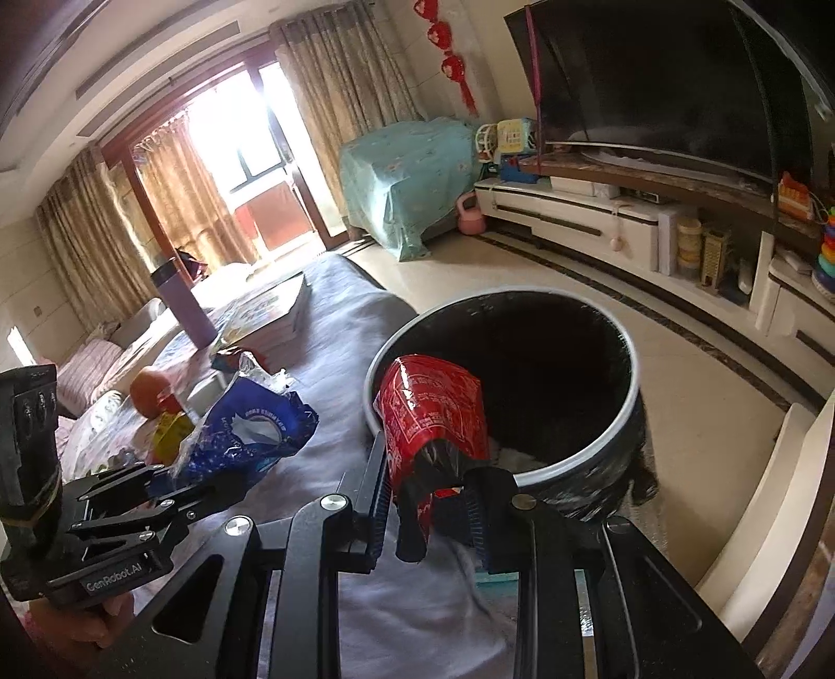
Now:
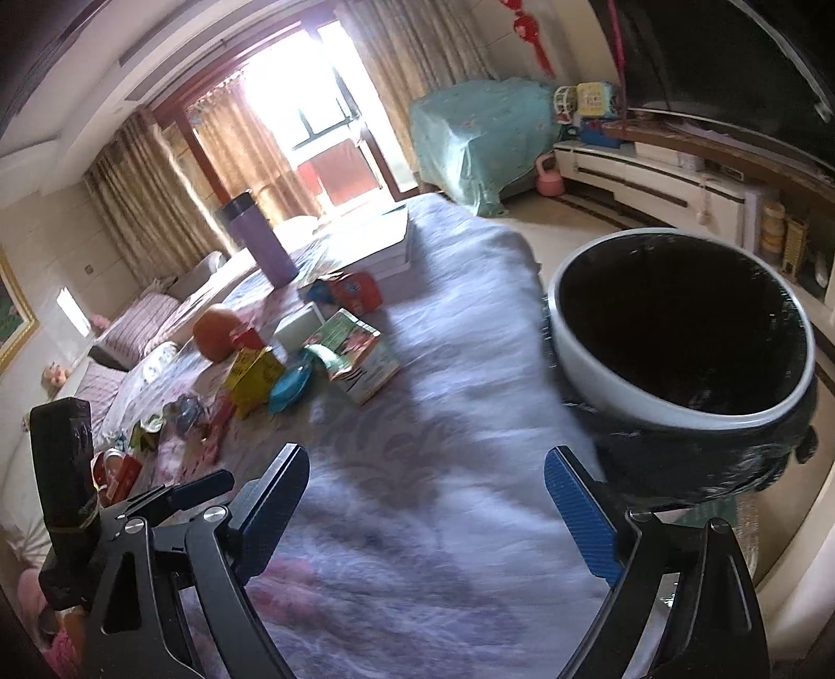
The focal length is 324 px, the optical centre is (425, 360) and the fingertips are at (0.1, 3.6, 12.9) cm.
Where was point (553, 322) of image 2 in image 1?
[363, 396]
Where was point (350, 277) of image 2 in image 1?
[241, 352]
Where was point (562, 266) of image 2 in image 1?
[392, 341]
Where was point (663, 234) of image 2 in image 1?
[502, 293]
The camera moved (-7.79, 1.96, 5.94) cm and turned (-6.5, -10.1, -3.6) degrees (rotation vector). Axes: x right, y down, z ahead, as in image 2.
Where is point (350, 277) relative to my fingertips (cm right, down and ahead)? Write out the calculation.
Match in image 1: (241, 352)
Lens distortion: too large to triangulate
Depth by eye ≈ 30.7 cm
Right of the camera ≈ -7.4 cm
Down from the camera ≈ -8.2 cm
From the fingertips = (right, down, depth) - fingertips = (-7.4, -8.2, 30.7) - (0.1, 3.6, 12.9) = (-7.5, -11.8, 17.8) cm
Between the fingers? no
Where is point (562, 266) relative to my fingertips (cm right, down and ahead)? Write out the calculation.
Match in image 1: (392, 341)
Lens distortion: too large to triangulate
Depth by eye ≈ 21.2 cm
Right of the camera ≈ 9.9 cm
Down from the camera ≈ -6.8 cm
From the fingertips = (right, down, depth) - fingertips = (9.9, -6.8, 21.2) - (0.1, 3.6, 12.9) = (9.8, -10.4, 8.3) cm
Between the fingers? no
